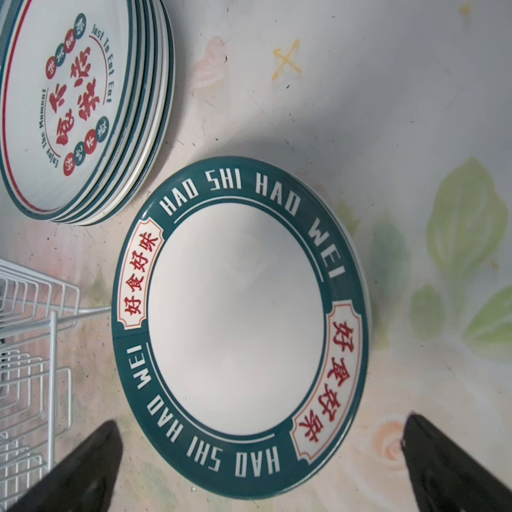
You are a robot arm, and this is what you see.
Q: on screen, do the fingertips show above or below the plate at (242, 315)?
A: The fingertips appear below the plate at (242, 315) in the image.
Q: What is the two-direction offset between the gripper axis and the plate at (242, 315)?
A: To center the plate at (242, 315) on the tool axis, the gripper moves 0.009 m to the left and 0.021 m down.
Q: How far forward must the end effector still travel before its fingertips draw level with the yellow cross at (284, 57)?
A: Looks like 0.165 m.
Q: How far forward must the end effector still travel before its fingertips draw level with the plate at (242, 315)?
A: Looks like 0.091 m.
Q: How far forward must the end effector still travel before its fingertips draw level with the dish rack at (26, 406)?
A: Looks like 0.187 m.
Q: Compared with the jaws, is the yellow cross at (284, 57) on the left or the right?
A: I'm going with right.
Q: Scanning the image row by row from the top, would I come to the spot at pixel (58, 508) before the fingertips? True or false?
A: False.
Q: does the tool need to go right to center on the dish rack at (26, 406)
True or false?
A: false
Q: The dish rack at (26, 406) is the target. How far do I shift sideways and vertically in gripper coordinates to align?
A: The in-plane displacement from the gripper axis to the dish rack at (26, 406) amounts to 0.285 m to the left and 0.215 m down.
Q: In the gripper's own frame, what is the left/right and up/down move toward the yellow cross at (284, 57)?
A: Move 0.020 m to the right and 0.118 m up.
